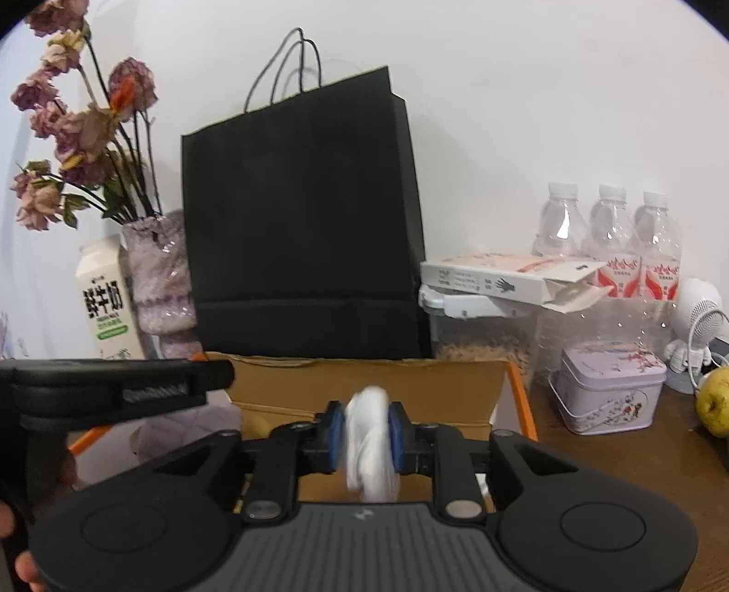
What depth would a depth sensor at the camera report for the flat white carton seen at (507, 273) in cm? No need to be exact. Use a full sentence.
The distance from the camera to the flat white carton seen at (507, 273) is 25 cm.
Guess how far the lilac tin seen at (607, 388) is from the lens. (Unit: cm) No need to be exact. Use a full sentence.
The estimated depth of the lilac tin seen at (607, 388) from the camera is 23 cm.
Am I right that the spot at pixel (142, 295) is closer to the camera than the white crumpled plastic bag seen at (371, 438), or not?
Nope.
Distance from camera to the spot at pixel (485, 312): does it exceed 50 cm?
Nope.
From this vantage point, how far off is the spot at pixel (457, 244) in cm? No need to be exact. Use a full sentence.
The camera sees the spot at pixel (457, 244) at a depth of 38 cm.
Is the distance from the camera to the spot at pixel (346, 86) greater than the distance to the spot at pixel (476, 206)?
Nope.
